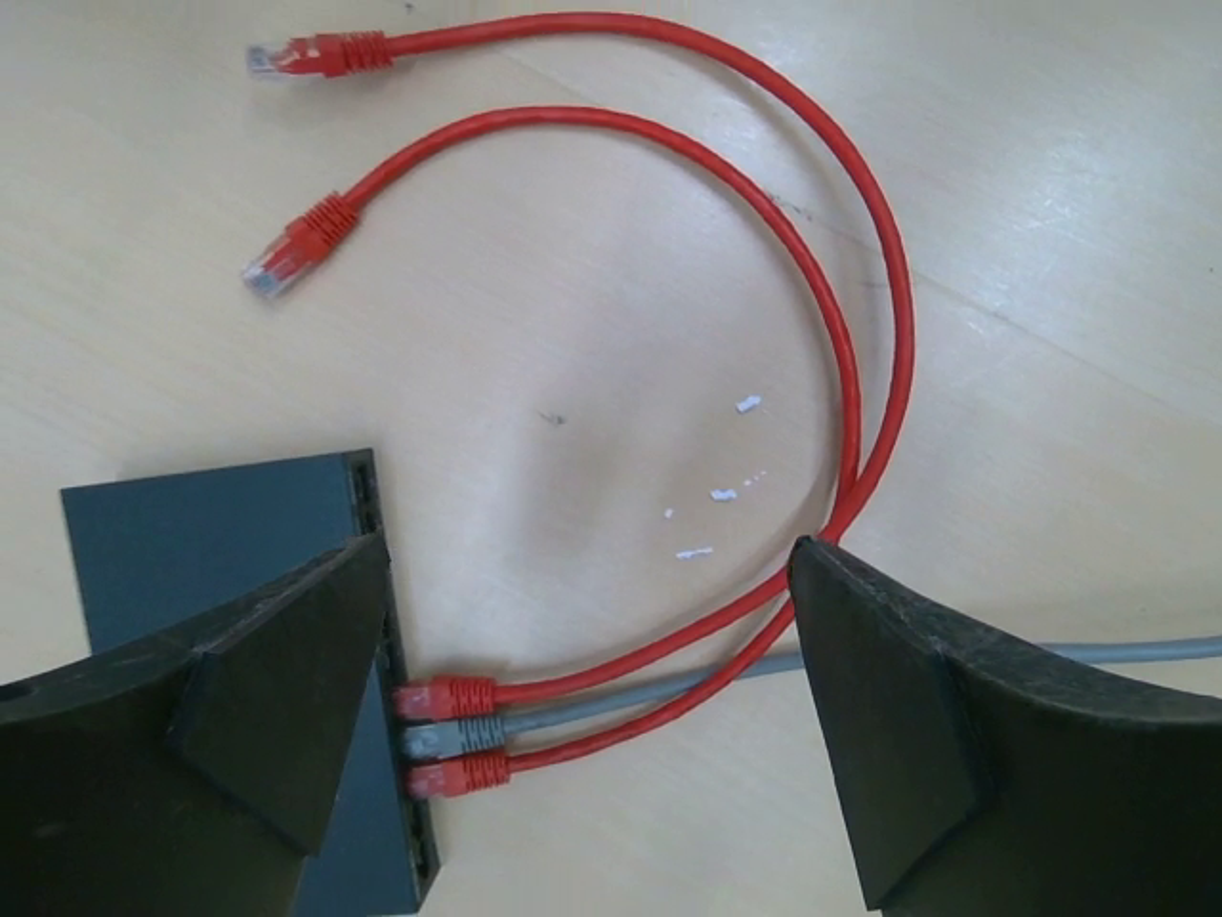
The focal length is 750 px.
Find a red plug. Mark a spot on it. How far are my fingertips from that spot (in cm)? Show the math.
Where the fingertips would meet: at (586, 550), depth ≈ 14.9 cm
Red plug: at (451, 778), depth ≈ 25.4 cm
Ahead = object depth - fingertip depth = 25.4 - 14.9 = 10.5 cm
Right of the fingertips ≈ -5.1 cm
Down from the fingertips ≈ 8.9 cm
Straight-line distance = sqrt(ahead^2 + right^2 + down^2) = sqrt(10.5^2 + (-5.1)^2 + 8.9^2) = 14.7 cm
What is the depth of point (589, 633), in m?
0.26
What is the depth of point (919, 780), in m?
0.09
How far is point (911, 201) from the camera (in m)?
0.25
